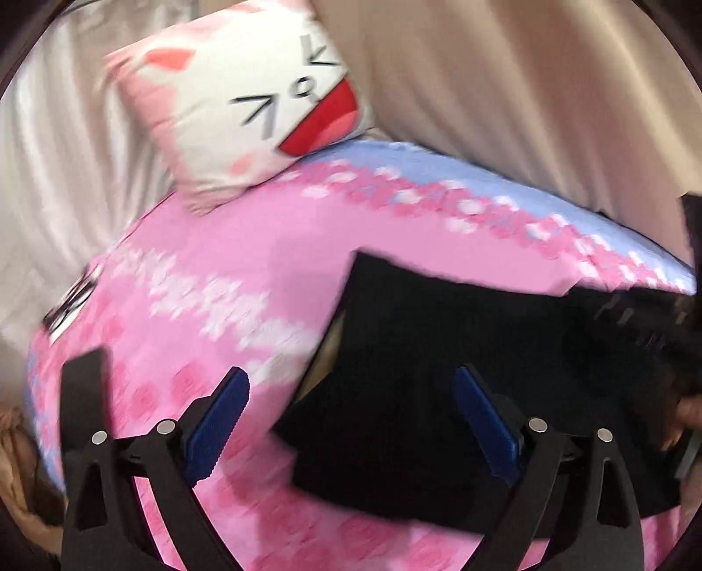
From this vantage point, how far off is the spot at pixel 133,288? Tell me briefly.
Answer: Close to 25.1 centimeters.
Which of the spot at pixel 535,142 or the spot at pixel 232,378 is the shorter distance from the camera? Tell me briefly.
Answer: the spot at pixel 232,378
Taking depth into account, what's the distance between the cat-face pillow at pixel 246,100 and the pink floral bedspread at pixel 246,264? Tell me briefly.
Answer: Looks like 23.6 centimeters.
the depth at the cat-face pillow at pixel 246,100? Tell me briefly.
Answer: 27.9 centimeters.
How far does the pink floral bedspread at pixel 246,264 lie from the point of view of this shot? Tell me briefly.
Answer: Maybe 26.9 centimeters.
